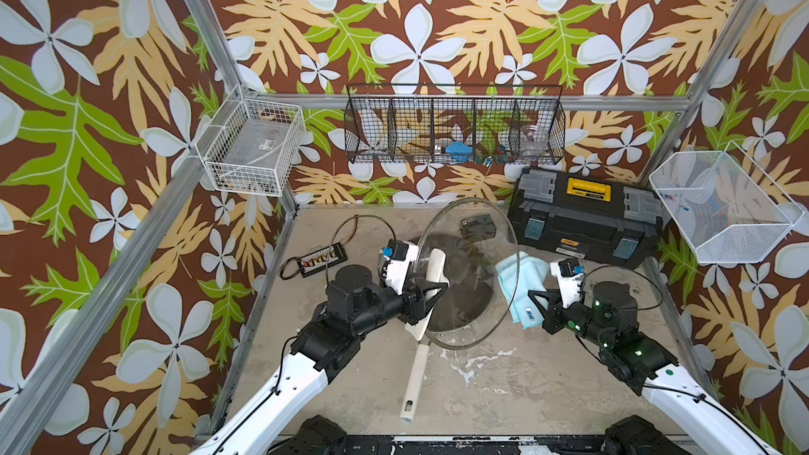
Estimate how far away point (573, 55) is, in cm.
87.6
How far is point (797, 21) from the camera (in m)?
0.68
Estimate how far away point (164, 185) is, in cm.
69.5
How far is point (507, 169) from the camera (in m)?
1.15
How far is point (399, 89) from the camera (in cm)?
94.4
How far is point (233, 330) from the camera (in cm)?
92.1
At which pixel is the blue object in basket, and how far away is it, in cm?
(460, 151), 96.4 cm
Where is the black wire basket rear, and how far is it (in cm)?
(418, 123), 100.3 cm
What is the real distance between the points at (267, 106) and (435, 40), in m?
0.47
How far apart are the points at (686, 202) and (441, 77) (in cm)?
76.2
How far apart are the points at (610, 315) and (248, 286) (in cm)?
93.7
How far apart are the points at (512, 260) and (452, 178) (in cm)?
48.0
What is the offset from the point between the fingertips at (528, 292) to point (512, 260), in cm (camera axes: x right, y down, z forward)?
-3.2, -6.9, 1.7
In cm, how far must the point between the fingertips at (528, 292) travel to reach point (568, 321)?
12.0
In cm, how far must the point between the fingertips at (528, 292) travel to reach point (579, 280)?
13.5
